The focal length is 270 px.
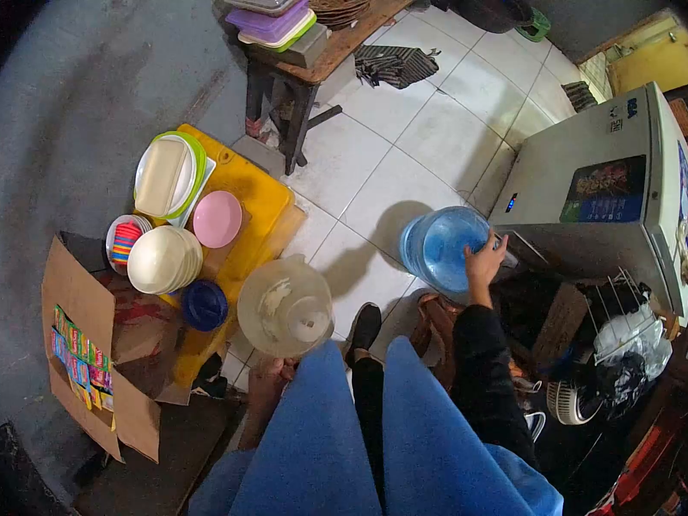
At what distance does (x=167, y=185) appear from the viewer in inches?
19.93

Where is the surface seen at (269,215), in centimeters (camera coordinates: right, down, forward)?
(-18.1, -10.3, 62.1)

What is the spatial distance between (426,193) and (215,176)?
825 mm

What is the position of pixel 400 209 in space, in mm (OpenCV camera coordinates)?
(224, -196, 1035)

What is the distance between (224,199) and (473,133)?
1.09 meters

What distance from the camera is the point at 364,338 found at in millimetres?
1094

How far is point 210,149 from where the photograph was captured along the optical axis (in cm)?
60.2

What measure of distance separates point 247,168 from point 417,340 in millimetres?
784

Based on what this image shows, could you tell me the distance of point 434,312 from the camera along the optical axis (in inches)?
36.59

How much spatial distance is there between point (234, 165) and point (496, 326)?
695 millimetres

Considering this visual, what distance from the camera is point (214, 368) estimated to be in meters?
1.07

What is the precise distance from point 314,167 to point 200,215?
1.969 feet

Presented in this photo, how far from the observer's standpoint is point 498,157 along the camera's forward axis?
1.05 metres

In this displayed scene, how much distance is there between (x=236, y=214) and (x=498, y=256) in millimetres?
617

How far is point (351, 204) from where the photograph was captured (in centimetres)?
107.5

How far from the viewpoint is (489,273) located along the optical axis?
50.4 cm

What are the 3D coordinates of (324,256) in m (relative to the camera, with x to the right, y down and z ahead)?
(-0.082, -0.005, 1.105)

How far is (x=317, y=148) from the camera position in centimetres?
106.3
